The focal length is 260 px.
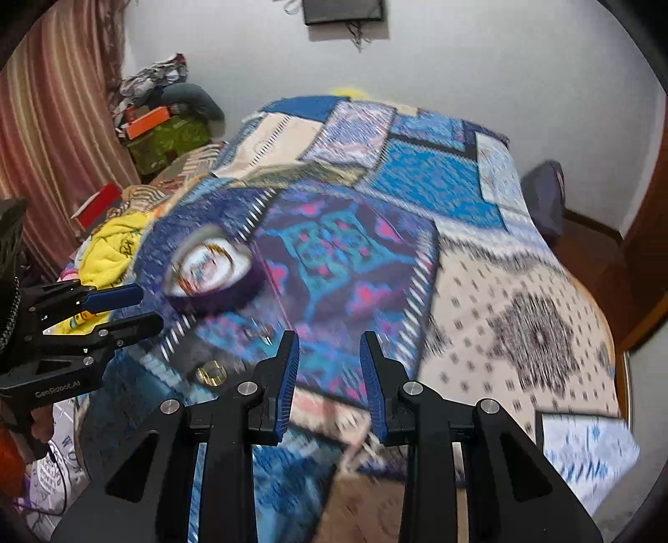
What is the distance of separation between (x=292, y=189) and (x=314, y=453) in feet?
0.980

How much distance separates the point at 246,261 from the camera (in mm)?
254

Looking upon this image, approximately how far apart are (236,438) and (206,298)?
0.185m

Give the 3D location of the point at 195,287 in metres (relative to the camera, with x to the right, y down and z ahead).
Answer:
(-0.128, 0.011, 0.232)

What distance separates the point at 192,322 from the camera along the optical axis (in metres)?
0.229

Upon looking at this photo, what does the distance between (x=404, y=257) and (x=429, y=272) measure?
0.028 m

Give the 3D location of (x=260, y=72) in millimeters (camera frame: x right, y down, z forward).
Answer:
(-387, -1212, 1139)

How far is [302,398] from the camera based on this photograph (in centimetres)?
18.4

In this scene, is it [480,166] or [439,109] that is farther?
[439,109]

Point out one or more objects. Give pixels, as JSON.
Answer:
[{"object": "gold ring", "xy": [211, 372]}]

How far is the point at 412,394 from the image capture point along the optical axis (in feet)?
0.241

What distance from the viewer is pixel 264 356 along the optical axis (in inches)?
8.21

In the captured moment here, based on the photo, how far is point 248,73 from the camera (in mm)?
1157

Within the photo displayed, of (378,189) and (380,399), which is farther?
(378,189)

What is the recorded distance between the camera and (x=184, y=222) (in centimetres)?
32.4

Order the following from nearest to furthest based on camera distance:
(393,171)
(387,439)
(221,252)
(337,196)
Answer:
(387,439) < (221,252) < (337,196) < (393,171)

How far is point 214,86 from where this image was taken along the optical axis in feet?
4.109

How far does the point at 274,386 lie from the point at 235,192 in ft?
1.064
